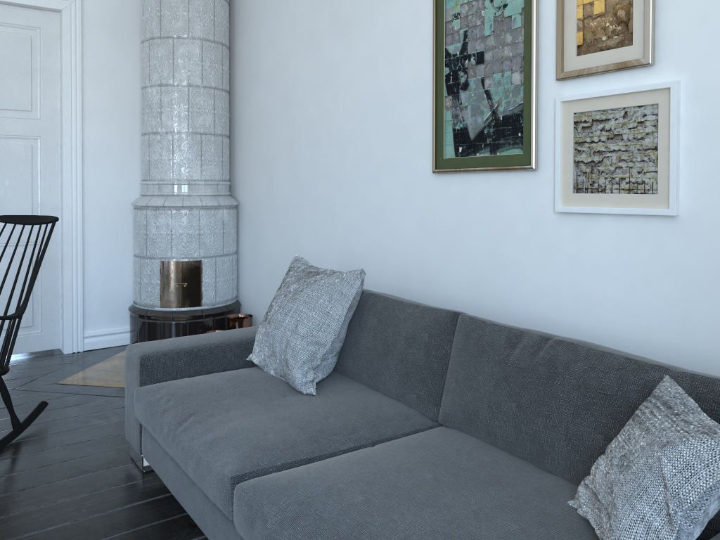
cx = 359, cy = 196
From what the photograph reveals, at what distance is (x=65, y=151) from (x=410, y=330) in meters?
3.05

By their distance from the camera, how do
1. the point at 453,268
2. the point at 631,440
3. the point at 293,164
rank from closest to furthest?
the point at 631,440, the point at 453,268, the point at 293,164

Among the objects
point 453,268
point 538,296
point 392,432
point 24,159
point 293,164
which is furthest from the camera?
point 24,159

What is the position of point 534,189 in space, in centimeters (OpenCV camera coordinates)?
(65, -2, 230)

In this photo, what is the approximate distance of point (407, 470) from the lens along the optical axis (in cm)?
167

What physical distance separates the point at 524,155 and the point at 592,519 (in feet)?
4.23

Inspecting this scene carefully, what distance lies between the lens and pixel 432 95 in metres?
2.71

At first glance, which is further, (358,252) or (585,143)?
(358,252)

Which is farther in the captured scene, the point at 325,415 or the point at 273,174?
the point at 273,174

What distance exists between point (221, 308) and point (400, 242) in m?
1.77

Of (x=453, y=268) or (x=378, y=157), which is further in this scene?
(x=378, y=157)

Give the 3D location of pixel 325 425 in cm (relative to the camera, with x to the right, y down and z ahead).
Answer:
(-11, 74, 199)

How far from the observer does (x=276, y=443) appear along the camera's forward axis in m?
1.86

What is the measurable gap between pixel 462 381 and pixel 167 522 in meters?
1.12

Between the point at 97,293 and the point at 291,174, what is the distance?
1.76m

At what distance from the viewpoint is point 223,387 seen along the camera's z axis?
235cm

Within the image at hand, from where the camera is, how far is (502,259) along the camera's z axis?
2.42 metres

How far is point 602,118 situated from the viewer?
2.06m

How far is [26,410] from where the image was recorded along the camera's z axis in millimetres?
3188

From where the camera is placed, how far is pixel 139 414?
7.65 feet

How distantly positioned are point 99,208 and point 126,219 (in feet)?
0.68

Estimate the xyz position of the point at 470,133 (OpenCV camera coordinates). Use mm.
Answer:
(457, -260, 2557)

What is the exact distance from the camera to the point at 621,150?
200 centimetres
